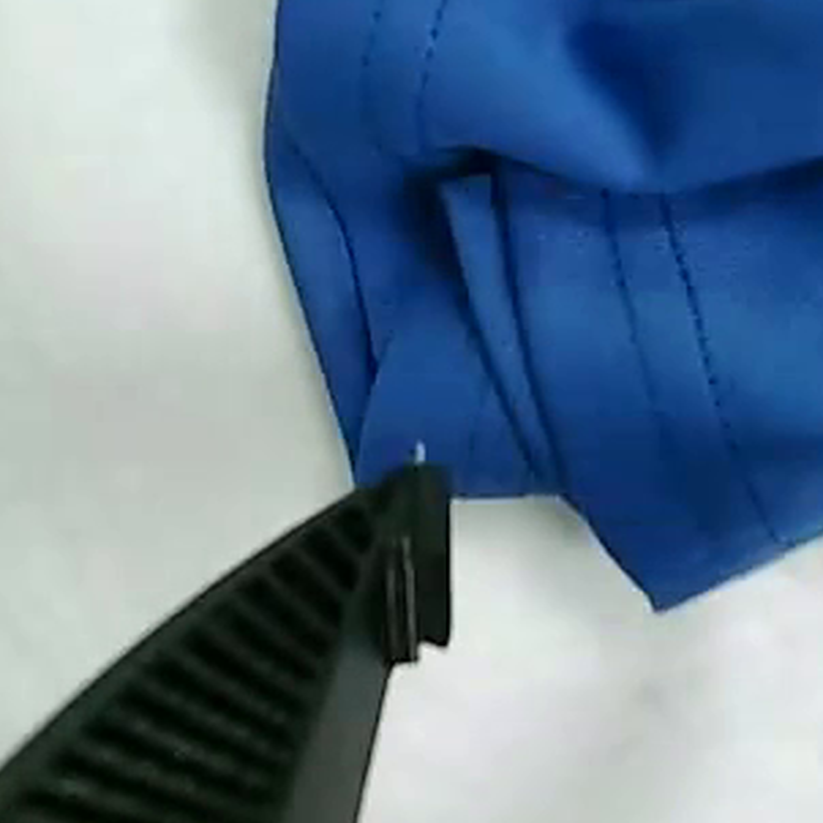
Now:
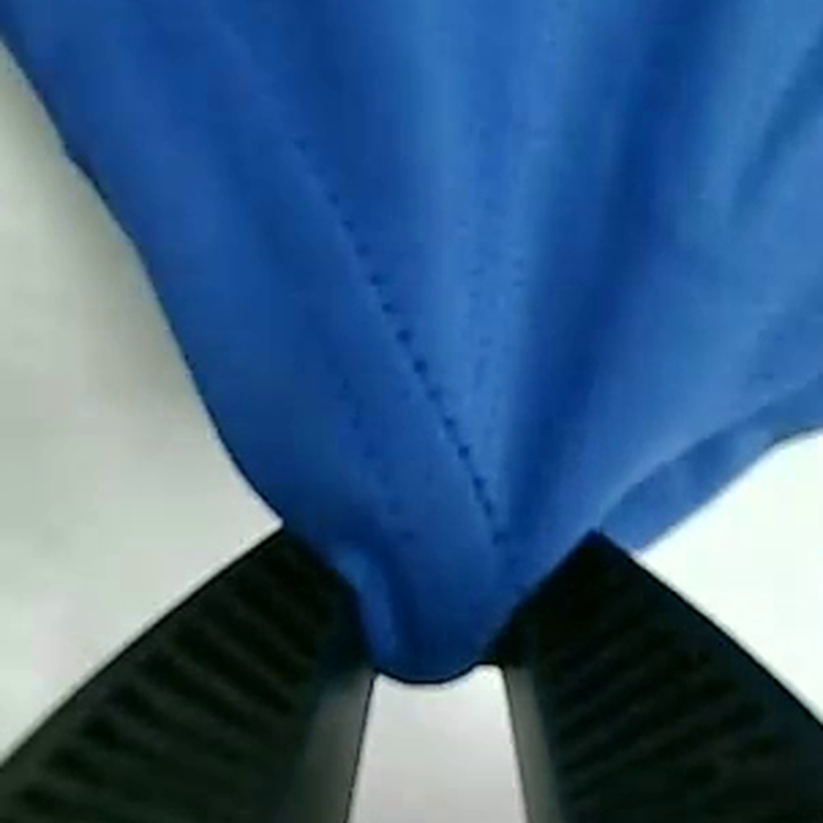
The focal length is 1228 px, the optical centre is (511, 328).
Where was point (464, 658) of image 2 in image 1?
on the gripper
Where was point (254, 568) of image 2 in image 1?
on the gripper
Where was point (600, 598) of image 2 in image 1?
on the gripper
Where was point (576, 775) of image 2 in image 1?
on the gripper
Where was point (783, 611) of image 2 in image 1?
out of view
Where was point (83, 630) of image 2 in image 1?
out of view
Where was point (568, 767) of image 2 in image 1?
on the gripper
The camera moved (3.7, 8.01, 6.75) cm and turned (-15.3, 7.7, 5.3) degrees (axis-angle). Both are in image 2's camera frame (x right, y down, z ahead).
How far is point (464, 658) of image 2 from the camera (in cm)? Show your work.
Same point in image 1: it moves with the camera, so can't triangulate
Estimated depth ≈ 11.5 cm
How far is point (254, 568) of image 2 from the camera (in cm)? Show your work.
Same point in image 1: it moves with the camera, so can't triangulate
Estimated depth ≈ 11.3 cm
